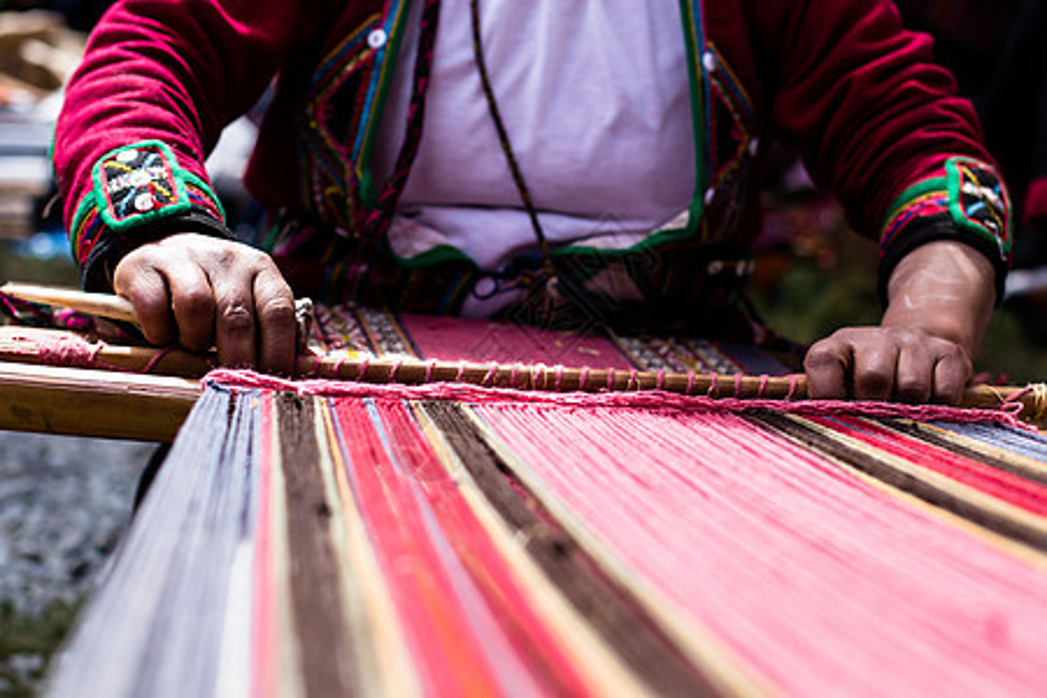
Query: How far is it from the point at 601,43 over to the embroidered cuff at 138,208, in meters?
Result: approximately 0.368 meters
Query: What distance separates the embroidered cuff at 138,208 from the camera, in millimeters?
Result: approximately 655 millimeters
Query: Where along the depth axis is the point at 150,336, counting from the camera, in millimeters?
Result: approximately 616 millimeters
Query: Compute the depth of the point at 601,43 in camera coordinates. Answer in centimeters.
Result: approximately 87.1 centimeters
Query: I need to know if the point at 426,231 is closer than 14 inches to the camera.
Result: no
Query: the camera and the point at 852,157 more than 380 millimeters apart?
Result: yes
